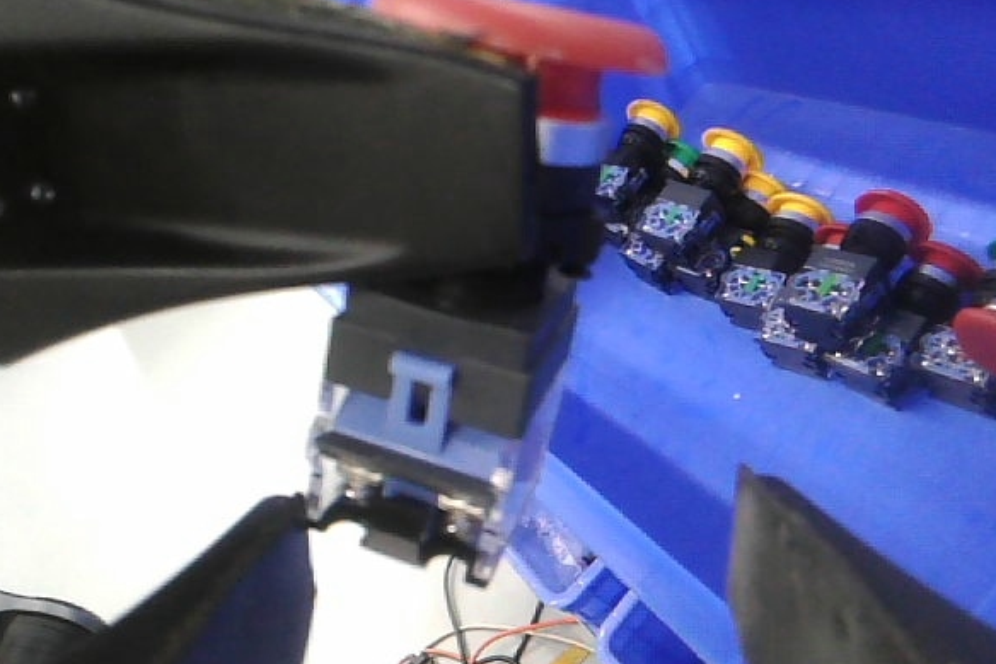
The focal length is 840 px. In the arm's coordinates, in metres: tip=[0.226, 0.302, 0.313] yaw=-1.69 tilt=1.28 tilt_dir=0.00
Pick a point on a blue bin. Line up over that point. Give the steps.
Blue bin: at (920, 12)
Going straight down, the gripper lands at: (524, 547)
Error right in the image: about 0.172 m
Error up in the image: about 0.364 m
Image right, in the arm's axes = (cos(yaw), sin(yaw)) = (cos(-1.69), sin(-1.69)) = (-0.119, -0.993)
Image up, in the arm's axes = (-sin(yaw), cos(yaw)) = (0.993, -0.119)
Move = error right * image right + error up * image up = 0.172 * (-0.119, -0.993) + 0.364 * (0.993, -0.119) = (0.341, -0.214) m
New position = tip + move = (0.226, 0.302) + (0.341, -0.214) = (0.567, 0.088) m
Distance to move = sqrt(0.341^2 + (-0.214)^2) = 0.403 m
Lined up to begin with (within 0.02 m)? 0.403 >= 0.02, so no
